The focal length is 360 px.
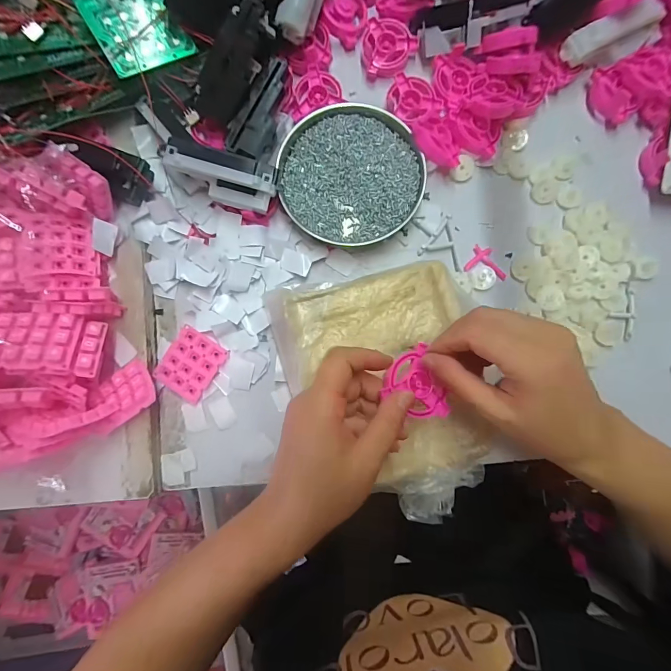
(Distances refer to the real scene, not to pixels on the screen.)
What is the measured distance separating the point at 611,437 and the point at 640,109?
0.33 metres

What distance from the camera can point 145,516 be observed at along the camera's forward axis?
0.92 m

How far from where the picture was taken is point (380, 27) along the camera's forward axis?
0.36 meters

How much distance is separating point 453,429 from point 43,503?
38.0 centimetres

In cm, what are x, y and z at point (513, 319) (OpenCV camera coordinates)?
(10.9, -1.0, 22.1)

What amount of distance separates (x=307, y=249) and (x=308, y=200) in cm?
4.8

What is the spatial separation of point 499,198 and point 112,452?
0.44m

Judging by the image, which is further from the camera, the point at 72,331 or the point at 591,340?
the point at 591,340

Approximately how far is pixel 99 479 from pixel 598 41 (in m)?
0.61

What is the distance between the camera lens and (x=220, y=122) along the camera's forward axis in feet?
1.12

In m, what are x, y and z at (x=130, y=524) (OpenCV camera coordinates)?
(-0.512, 0.474, 0.907)

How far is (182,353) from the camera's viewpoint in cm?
34.4

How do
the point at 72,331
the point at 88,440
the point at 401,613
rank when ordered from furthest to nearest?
the point at 88,440 → the point at 72,331 → the point at 401,613

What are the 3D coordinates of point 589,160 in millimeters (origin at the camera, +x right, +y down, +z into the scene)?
(250, -172, 357)

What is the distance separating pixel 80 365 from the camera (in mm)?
286

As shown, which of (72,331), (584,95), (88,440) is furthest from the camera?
(584,95)

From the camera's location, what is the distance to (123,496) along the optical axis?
33.1cm

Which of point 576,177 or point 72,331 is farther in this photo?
point 576,177

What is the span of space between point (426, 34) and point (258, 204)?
0.750 ft

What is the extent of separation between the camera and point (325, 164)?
13.97 inches

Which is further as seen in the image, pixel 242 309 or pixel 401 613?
pixel 242 309

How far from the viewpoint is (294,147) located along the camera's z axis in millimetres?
351

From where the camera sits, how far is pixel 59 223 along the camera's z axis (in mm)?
316
